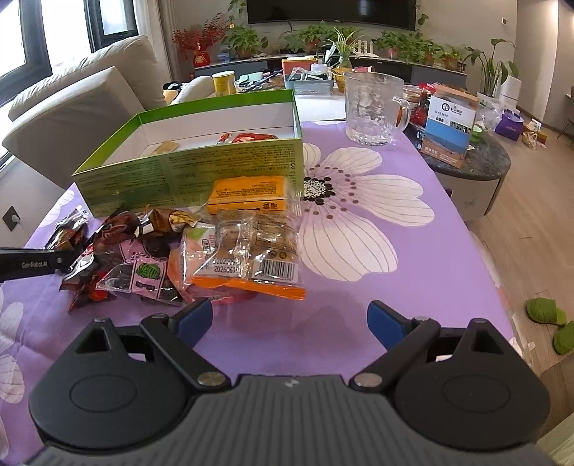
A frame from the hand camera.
What's the z-distance of the surface at (202,271) from the camera?
Options: 0.160 meters | 0.299 meters
0.160 meters
What depth does the camera see the surface at (255,309) at?
Options: 0.185 meters | 0.091 meters
0.185 meters
please estimate depth for the surface at (347,95)
Options: 0.157 meters | 0.334 meters | 0.073 meters | 0.712 meters
0.334 meters
Range to the surface at (413,188)?
Options: 0.155 meters | 0.278 meters
0.278 meters
What's the z-distance of the surface at (101,115) from the camera?
Options: 0.350 meters | 0.693 meters | 0.975 meters | 0.493 meters
0.493 meters
I'd like the distance from the camera to the surface at (182,168).
Options: 0.154 meters | 0.241 meters
0.241 meters
